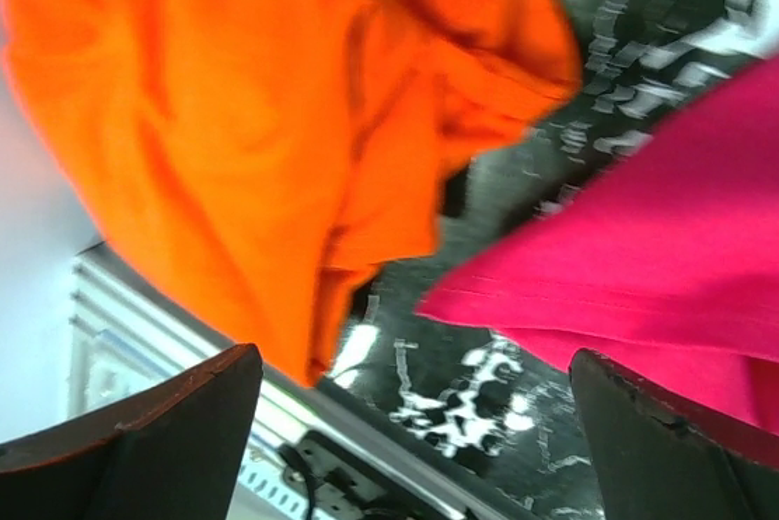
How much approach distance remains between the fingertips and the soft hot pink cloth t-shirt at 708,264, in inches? 2.2 in
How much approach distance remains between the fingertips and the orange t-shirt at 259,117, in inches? 4.4 in
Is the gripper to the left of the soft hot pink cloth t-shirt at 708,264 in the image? yes
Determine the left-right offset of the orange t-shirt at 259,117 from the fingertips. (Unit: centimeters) left: 6.4 cm
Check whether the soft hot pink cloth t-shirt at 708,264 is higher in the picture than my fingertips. yes
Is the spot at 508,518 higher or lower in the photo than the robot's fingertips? lower
